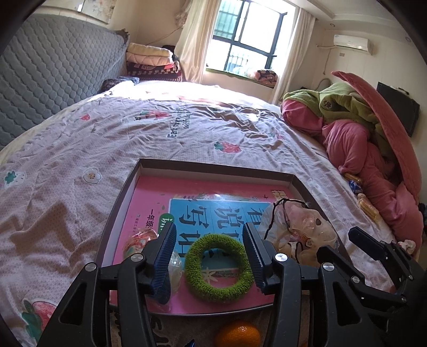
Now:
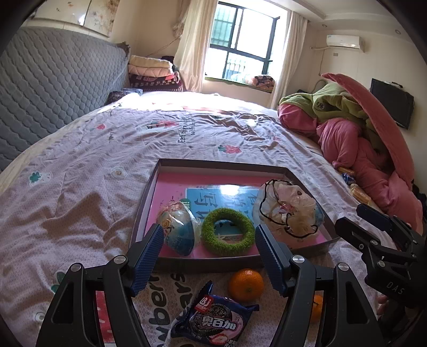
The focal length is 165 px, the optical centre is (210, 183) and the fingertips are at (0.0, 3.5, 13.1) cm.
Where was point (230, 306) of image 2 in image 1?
out of view
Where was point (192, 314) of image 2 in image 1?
out of view
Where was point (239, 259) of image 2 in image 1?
[232, 313]
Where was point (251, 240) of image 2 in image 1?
[249, 284]
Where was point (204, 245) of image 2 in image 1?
[186, 286]
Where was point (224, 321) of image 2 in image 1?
out of view
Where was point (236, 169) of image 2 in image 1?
[234, 174]
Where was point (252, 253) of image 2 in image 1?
[250, 304]
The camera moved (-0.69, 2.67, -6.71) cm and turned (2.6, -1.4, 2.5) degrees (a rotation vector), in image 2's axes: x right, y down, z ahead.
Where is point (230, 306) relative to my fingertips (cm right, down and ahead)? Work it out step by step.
In image 1: out of view, so can't triangulate
Estimated depth ≈ 12.5 cm
Right of the camera ≈ 1.9 cm
Down from the camera ≈ 11.7 cm
Offset = (right, down, depth) - fingertips = (1.9, 11.7, 12.5) - (0.0, 3.5, 13.1) = (1.9, 8.2, -0.6) cm
Between the fingers? no
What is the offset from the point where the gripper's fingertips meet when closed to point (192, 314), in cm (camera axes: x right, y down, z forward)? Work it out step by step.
In image 1: out of view, so can't triangulate
Estimated depth ≈ 11.6 cm
Right of the camera ≈ -1.7 cm
Down from the camera ≈ 12.1 cm
Offset = (right, down, depth) - fingertips = (-1.7, 12.1, 11.6) - (0.0, 3.5, 13.1) = (-1.7, 8.6, -1.5) cm
Between the fingers? no
